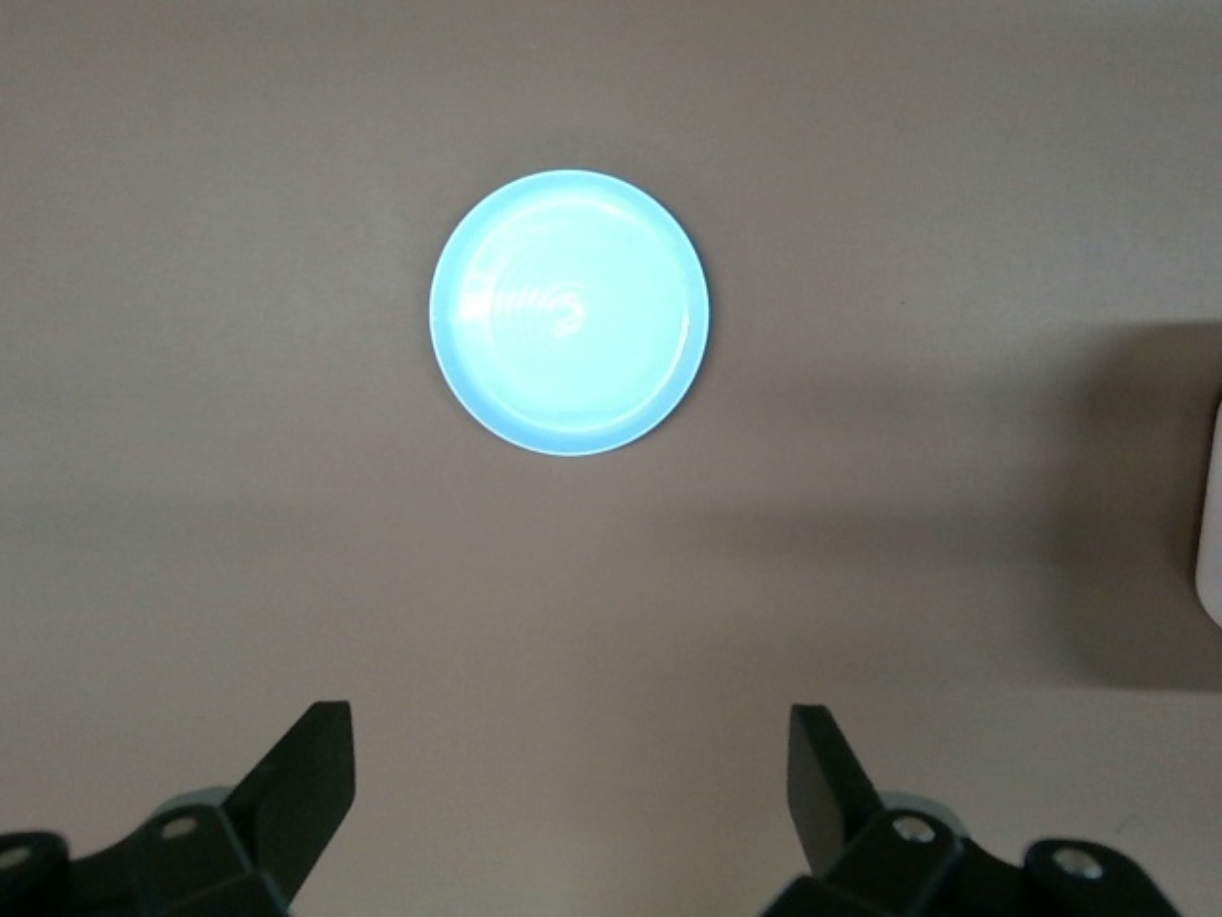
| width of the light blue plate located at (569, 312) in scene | 18.8 cm. |
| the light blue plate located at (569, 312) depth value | 50.1 cm. |
